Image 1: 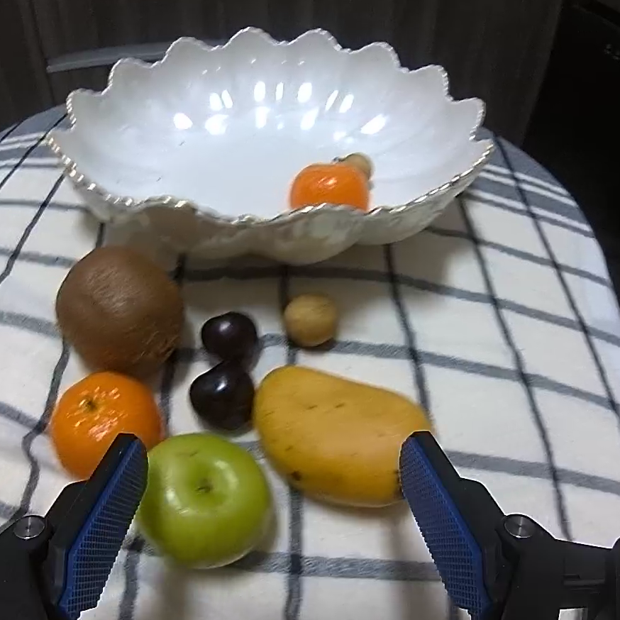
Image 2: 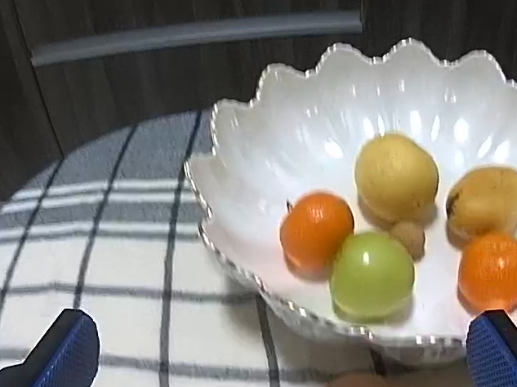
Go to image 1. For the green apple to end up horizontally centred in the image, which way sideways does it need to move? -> Right.
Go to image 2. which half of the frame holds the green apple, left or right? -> Right.
